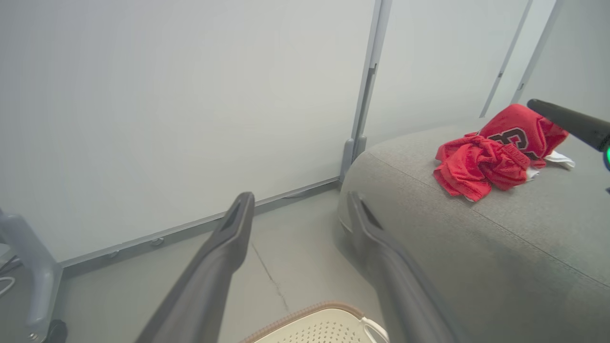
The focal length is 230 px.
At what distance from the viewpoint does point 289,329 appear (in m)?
0.421

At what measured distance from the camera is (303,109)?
2.395 ft

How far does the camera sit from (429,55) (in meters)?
0.931

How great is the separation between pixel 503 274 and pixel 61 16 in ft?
2.763

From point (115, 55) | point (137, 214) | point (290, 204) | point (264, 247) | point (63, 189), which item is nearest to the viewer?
point (115, 55)

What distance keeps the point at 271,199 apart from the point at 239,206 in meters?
0.748

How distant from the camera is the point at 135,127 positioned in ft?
1.632

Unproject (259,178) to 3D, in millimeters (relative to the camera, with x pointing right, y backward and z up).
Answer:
(-156, -760, 14)

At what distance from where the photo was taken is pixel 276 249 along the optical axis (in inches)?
28.97

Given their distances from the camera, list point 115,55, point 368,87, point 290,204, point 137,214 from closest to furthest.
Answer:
point 115,55
point 137,214
point 368,87
point 290,204

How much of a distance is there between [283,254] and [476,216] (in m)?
0.517

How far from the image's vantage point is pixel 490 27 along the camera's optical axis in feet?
3.448

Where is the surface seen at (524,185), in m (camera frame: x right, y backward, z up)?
(0.405, -0.420, -0.005)

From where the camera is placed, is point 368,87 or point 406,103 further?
point 406,103

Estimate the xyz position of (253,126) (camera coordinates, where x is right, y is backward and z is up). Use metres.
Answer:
(-0.152, -0.660, 0.158)

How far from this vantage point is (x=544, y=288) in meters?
0.320

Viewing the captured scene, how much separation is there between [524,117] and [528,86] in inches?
50.00

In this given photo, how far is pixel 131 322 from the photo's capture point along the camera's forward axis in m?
0.517

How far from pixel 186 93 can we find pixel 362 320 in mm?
597

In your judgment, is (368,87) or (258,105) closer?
(258,105)

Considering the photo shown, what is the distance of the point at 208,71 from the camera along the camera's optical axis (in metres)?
0.526

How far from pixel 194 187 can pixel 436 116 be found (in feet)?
3.880

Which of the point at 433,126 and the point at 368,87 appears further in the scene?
the point at 433,126
